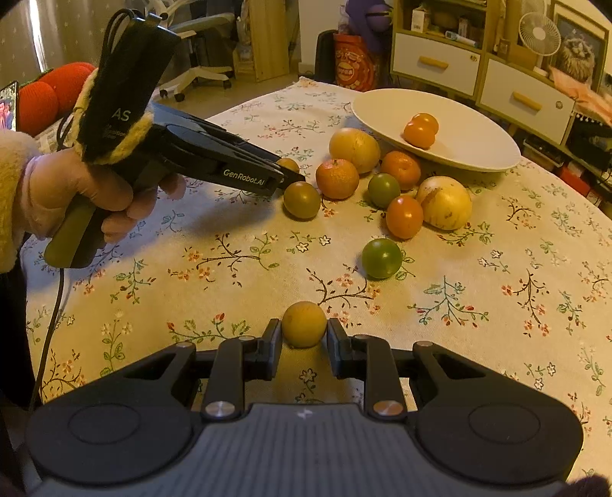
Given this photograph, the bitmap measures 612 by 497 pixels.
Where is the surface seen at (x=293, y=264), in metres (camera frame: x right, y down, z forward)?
(-0.007, 0.003, 0.200)

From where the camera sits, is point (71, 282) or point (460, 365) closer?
point (460, 365)

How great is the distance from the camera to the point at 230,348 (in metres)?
0.087

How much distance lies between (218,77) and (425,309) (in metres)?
1.883

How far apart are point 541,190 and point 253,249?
34.3cm

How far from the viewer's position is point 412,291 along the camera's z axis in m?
0.181

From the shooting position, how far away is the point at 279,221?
0.747 feet

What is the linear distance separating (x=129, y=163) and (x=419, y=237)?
8.43 inches

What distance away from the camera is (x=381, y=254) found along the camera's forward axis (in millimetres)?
180

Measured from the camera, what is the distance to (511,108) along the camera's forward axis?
720 mm

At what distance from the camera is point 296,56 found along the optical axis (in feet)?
5.088

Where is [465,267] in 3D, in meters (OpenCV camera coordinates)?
(0.121, 0.005, 0.188)

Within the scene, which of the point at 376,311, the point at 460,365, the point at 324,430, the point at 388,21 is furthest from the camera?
the point at 388,21

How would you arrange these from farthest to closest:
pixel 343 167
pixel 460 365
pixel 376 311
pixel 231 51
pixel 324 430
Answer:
1. pixel 231 51
2. pixel 343 167
3. pixel 376 311
4. pixel 460 365
5. pixel 324 430

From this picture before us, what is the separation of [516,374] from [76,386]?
0.289 metres

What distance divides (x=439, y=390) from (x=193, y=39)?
6.860 ft

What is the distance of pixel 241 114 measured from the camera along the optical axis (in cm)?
37.3

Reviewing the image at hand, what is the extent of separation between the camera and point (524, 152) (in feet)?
2.654

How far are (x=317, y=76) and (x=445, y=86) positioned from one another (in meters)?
0.633

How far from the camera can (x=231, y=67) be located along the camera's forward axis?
160.5 centimetres

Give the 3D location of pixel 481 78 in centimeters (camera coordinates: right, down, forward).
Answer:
(65.5, -66.7, 73.1)

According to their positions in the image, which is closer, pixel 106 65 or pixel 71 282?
pixel 106 65

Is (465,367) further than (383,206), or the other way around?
(383,206)
